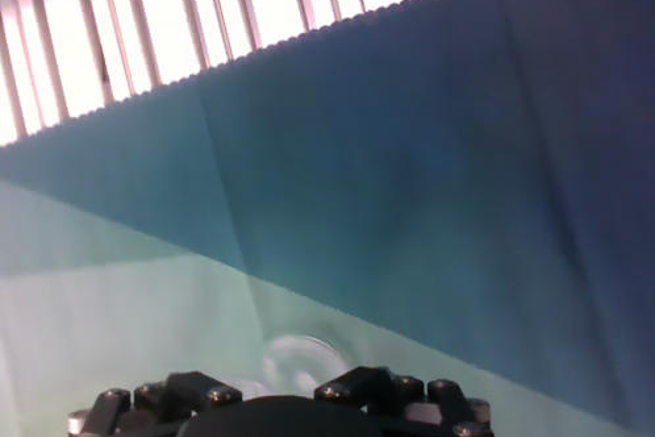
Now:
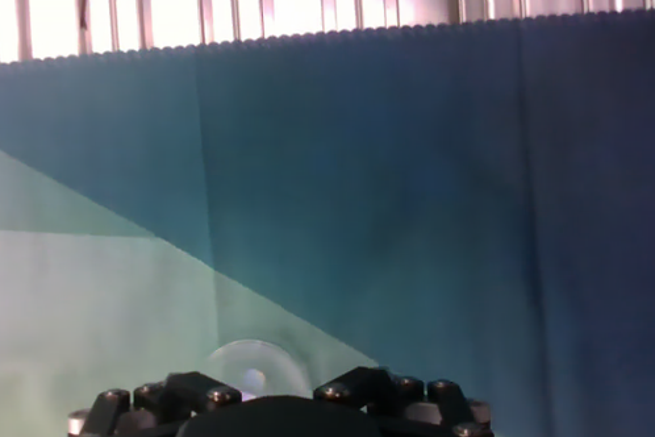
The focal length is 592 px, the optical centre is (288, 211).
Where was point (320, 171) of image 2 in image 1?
[326, 165]
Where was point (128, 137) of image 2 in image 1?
[154, 169]
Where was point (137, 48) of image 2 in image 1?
[149, 88]
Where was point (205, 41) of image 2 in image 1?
[204, 68]
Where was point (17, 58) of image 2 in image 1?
[58, 120]
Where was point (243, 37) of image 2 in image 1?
[236, 56]
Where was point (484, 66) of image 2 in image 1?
[469, 26]
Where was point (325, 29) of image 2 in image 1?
[307, 31]
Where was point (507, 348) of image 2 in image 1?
[548, 309]
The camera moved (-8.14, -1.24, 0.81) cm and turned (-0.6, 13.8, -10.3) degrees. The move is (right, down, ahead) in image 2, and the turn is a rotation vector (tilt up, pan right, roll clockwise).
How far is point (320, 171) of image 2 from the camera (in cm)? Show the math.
In image 1: (326, 165)
Lens distortion: small
Without the rotation = (326, 165) rotated by (0.6, -13.8, 10.3) degrees = (191, 153)
Shift in x = 191 - 320 = -129 px
Pixels from centre = 191 - 288 = -97 px
Depth = (focal length × move right - pixels from centre × move ahead) / shift = (592 × (-8.14) - (-97) × 0.81) / (-129) = (-4818.88 - (-78.57)) / (-129) = -4740.31 / (-129) = 36.7 cm
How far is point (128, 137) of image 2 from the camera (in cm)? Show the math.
In image 1: (154, 169)
Lens distortion: small
Without the rotation = (154, 169) rotated by (0.6, -13.8, 10.3) degrees = (4, 120)
Shift in x = 4 - 128 = -124 px
Pixels from centre = 4 - 288 = -284 px
Depth = (focal length × move right - pixels from centre × move ahead) / shift = (592 × (-8.14) - (-284) × 0.81) / (-124) = (-4818.88 - (-230.04)) / (-124) = -4588.84 / (-124) = 37.0 cm
